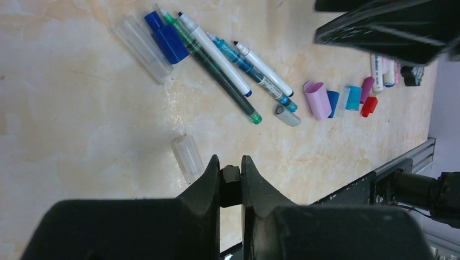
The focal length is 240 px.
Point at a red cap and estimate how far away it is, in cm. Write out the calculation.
Position in the image: (369, 105)
Edge pixels: (364, 116), (374, 96)
Apparent size = √((374 - 364)² + (116 - 96)²) = 22 px
True size ≈ 3.5 cm
Distance from the camera = focal length × true size / apparent size = 240 × 3.5 / 22 = 38.2 cm
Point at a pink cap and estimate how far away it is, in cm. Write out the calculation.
Position in the image: (315, 93)
Edge pixels: (312, 83), (323, 120)
Apparent size = √((323 - 312)² + (120 - 83)²) = 39 px
True size ≈ 4.3 cm
Distance from the camera = focal length × true size / apparent size = 240 × 4.3 / 39 = 26.5 cm
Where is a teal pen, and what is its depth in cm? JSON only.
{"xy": [230, 52], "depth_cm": 18.6}
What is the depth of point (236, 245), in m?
0.232
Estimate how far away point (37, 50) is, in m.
0.120
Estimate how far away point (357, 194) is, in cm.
38.5
